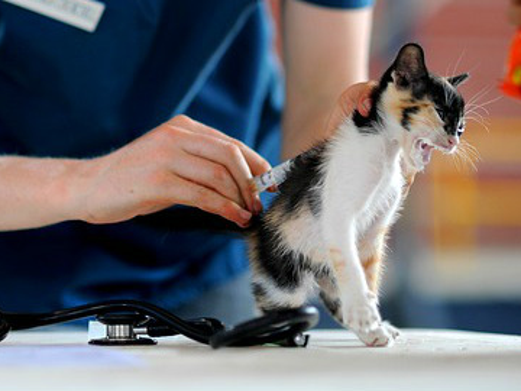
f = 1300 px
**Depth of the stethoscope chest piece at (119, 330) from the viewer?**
That's 94.1 cm.

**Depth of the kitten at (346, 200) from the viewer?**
That's 90.5 cm.

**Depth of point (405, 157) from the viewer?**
That's 90.5 cm.

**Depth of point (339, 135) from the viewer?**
That's 92.7 cm.

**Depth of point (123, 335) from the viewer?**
That's 94.0 cm.

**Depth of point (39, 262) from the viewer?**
That's 133.8 cm.

